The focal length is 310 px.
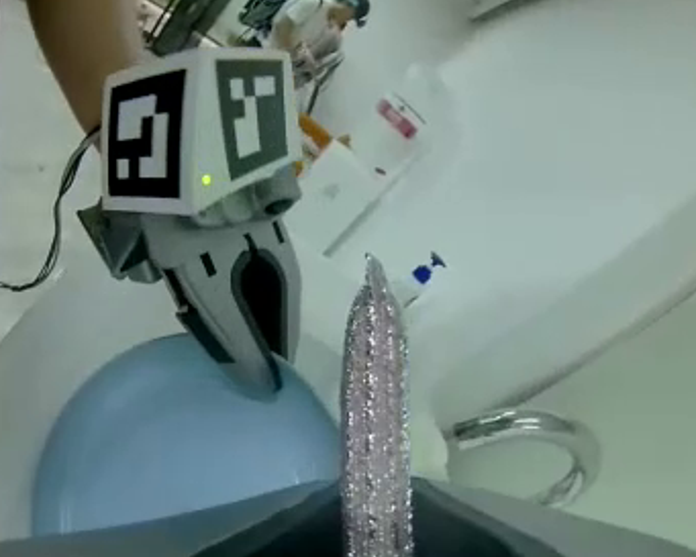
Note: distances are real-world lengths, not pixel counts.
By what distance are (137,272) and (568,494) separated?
1.201 feet

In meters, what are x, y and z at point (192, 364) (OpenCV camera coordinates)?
(-0.114, 0.059, 0.209)

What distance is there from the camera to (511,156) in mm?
698

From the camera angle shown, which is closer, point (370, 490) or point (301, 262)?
point (370, 490)

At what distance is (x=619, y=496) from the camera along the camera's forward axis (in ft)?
0.820

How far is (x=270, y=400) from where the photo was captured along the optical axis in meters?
0.196

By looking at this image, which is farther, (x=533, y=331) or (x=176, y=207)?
(x=533, y=331)

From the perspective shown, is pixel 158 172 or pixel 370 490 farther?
pixel 158 172

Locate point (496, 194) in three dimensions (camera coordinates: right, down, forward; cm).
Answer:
(33.5, -20.0, 65.3)

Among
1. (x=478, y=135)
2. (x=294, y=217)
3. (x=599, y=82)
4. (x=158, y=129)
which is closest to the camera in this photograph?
(x=158, y=129)

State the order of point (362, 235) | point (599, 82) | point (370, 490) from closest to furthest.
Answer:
point (370, 490) < point (599, 82) < point (362, 235)

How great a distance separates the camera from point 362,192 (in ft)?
4.305

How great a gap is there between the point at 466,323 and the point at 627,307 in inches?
10.90

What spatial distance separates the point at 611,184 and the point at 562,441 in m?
0.464

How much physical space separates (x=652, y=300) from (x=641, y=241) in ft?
0.433

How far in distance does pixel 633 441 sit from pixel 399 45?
226.1 centimetres

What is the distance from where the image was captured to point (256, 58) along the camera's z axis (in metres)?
0.126

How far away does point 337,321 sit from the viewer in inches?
21.54

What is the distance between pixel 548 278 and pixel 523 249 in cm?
9.0

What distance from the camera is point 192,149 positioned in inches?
4.30

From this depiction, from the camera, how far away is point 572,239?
411mm

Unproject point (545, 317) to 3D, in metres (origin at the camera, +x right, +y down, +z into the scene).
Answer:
(0.295, 0.051, 0.400)

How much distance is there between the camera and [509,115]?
84.3cm
